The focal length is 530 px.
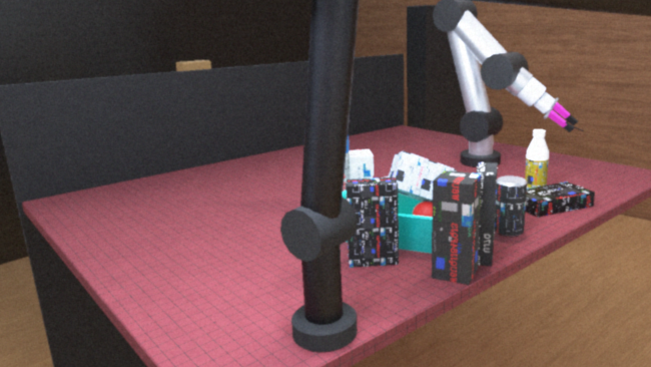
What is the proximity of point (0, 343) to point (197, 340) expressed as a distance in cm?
206.3

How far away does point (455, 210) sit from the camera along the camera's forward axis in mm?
902

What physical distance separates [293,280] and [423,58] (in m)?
1.96

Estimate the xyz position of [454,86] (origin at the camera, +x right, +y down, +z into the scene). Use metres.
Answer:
(0.711, -0.532, 2.844)

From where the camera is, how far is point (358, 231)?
1.00 m

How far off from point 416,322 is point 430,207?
1.116 ft

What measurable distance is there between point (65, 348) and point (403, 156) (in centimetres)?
124.5

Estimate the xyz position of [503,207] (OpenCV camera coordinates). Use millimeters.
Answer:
(384, 51, 1106)

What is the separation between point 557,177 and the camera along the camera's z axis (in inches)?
59.46

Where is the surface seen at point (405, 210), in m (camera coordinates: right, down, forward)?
(0.195, 0.065, 1.272)

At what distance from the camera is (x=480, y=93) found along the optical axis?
162.4cm

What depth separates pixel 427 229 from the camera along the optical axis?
1055 mm

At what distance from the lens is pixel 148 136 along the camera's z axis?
1.71 m

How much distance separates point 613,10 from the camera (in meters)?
0.49

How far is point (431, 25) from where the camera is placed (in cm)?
263.9

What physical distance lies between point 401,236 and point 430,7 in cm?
185.7

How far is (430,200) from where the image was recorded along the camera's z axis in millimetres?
1137
